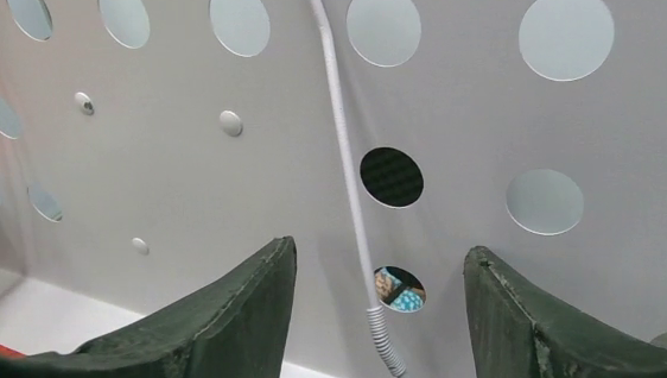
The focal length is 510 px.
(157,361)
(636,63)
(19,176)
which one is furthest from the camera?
(19,176)

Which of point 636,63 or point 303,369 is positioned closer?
point 636,63

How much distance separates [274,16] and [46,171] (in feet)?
0.468

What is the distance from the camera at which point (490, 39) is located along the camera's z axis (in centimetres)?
11.2

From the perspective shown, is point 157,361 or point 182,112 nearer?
point 157,361

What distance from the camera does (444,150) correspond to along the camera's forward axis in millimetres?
131

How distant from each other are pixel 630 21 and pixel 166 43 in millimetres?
128

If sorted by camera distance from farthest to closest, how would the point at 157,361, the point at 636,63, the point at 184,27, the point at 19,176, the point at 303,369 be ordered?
1. the point at 19,176
2. the point at 303,369
3. the point at 184,27
4. the point at 636,63
5. the point at 157,361

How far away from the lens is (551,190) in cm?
12.5

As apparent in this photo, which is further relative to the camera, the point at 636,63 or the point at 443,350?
the point at 443,350

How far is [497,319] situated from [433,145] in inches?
2.00

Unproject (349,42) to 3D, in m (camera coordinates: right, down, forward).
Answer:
(0.004, -0.037, 0.131)

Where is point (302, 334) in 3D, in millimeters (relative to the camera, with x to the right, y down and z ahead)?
(-12, 57, 202)

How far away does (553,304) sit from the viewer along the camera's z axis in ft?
0.302

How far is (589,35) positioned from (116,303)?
0.236 meters

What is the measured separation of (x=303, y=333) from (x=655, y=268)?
0.421 ft

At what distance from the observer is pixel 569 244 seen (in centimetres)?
12.6

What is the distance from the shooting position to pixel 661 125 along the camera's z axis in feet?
0.337

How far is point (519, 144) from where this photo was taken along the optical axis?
0.395 ft

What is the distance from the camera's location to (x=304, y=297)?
0.191 metres

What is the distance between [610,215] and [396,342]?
0.088 meters

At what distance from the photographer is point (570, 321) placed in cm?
8.3

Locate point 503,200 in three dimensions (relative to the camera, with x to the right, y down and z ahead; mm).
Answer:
(44, 3, 129)
